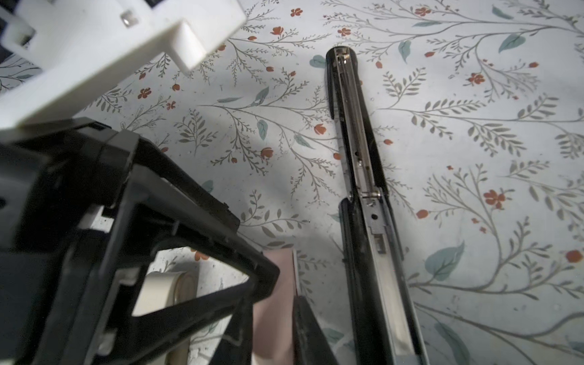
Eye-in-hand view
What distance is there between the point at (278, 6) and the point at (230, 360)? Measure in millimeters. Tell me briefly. 361mm or so.
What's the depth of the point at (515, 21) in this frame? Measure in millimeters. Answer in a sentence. The depth is 251mm.
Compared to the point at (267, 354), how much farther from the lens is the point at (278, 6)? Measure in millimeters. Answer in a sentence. I'd say 198mm.
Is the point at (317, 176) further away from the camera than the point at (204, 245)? Yep.
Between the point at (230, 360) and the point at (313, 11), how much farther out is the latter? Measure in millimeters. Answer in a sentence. The gap is 229mm.
